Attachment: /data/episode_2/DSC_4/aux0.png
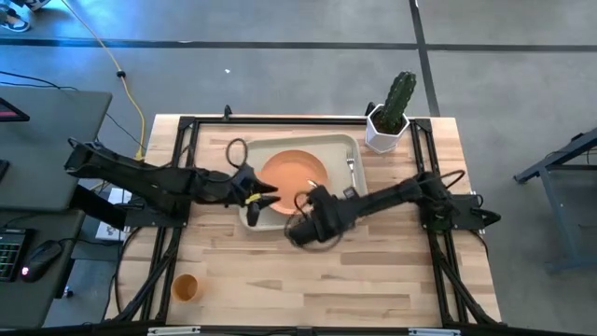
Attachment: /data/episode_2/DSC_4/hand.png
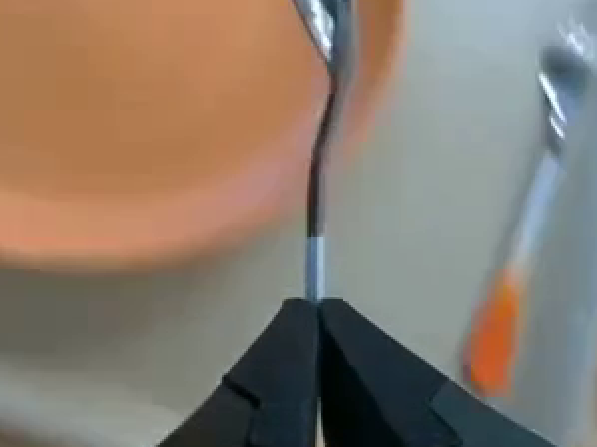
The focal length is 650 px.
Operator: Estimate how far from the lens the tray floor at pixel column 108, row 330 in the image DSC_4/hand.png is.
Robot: Maybe 231 millimetres.
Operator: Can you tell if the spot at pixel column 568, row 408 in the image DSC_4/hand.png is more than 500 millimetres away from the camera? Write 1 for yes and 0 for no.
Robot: 0
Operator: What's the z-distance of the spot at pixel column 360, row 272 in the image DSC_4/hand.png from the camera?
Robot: Looks like 269 millimetres.
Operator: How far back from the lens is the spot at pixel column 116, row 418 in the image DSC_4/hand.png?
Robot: Maybe 225 millimetres.
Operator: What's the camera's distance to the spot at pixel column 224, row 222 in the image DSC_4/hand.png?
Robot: Estimated at 226 millimetres.
